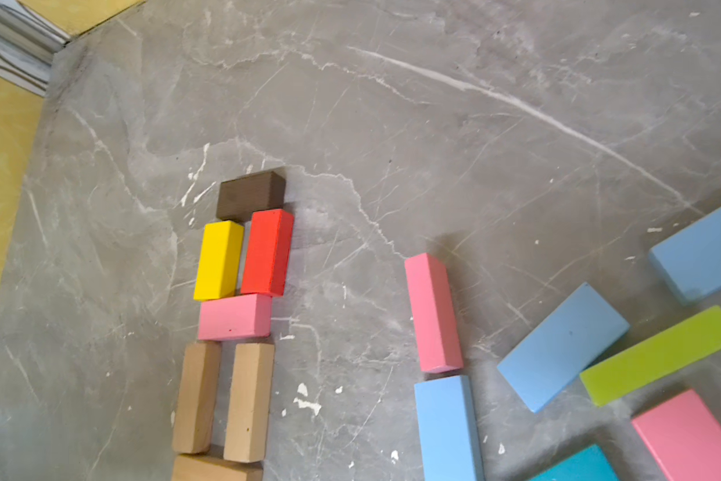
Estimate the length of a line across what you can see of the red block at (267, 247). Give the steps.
Physical span ≈ 6.0 cm
Endpoints: (262, 293), (273, 209)
Span in the image = √((273 − 262)² + (293 − 209)²) = 85 px
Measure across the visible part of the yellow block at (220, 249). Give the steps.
Physical span ≈ 6.0 cm
Endpoints: (213, 299), (225, 221)
Span in the image = √((225 − 213)² + (299 − 221)²) = 79 px
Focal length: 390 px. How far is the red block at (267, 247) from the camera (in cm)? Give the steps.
Distance = focal length × physical span / span in the image = 390 × 6.0 / 85 = 27.5 cm
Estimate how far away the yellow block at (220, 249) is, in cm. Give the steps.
Distance = focal length × physical span / span in the image = 390 × 6.0 / 79 = 29.6 cm
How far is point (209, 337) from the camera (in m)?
0.30
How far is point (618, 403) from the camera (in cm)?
19.4
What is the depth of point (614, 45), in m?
0.23
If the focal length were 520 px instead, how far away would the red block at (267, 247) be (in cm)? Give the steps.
Distance = focal length × physical span / span in the image = 520 × 6.0 / 85 = 36.7 cm
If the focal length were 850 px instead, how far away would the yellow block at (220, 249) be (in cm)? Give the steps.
Distance = focal length × physical span / span in the image = 850 × 6.0 / 79 = 64.6 cm
